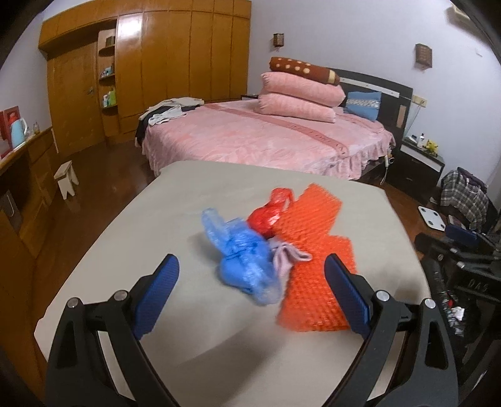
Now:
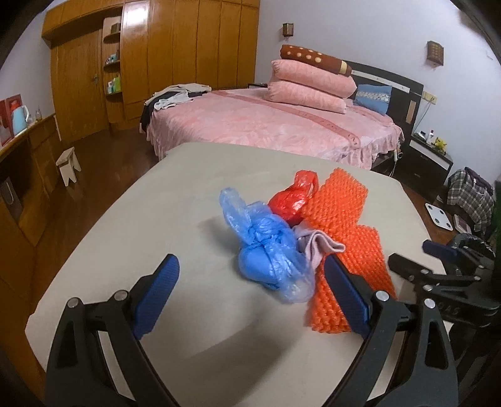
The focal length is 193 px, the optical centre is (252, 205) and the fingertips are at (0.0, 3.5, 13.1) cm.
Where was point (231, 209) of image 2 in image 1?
[211, 226]
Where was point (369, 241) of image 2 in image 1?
[341, 250]
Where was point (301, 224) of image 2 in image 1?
[274, 237]
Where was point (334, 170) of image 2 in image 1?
[308, 186]
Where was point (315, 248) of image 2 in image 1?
[284, 258]
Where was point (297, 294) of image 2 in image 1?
[268, 296]
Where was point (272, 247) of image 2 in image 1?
[246, 257]
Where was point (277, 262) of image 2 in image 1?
[250, 270]
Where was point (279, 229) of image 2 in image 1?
[254, 242]
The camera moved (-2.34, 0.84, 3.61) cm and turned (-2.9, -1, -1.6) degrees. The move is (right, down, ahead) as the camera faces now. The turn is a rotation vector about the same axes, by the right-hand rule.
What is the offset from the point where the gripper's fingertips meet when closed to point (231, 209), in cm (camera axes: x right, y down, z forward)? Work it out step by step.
Same point in image 1: (211, 226)
Lens distortion: small
Corrected for the turn = (211, 226) rotated by (2.9, 1, 1.6) degrees = (214, 215)
Disparity in x = 214 - 231 = -17 px
Pixels from centre = 214 - 252 = -38 px
Depth = (focal length * move right - pixels from centre * move ahead) / disparity = (193 * (-2.34) - (-38) * 3.61) / (-17) = (-451.62 - (-137.18)) / (-17) = -314.44 / (-17) = 18.5 cm
Right of the camera = (x - centre x) * depth / focal length = (231 - 252) * 18.5 / 193 = -2.0 cm
Down from the camera = (y - centre y) * depth / focal length = (209 - 205) * 18.5 / 193 = 0.4 cm
Offset = (right, down, depth) - fingertips = (-2.0, 0.4, 18.5) - (0.0, 3.5, 13.1) = (-2.0, -3.1, 5.4) cm
Between the fingers? no
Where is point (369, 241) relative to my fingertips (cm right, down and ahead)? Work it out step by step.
Same point in image 1: (341, 250)
Lens distortion: too large to triangulate
Estimated depth ≈ 21.5 cm
Right of the camera ≈ 15.4 cm
Down from the camera ≈ 4.7 cm
Offset = (right, down, depth) - fingertips = (15.4, 4.7, 21.5) - (0.0, 3.5, 13.1) = (15.4, 1.2, 8.4) cm
Between the fingers? no
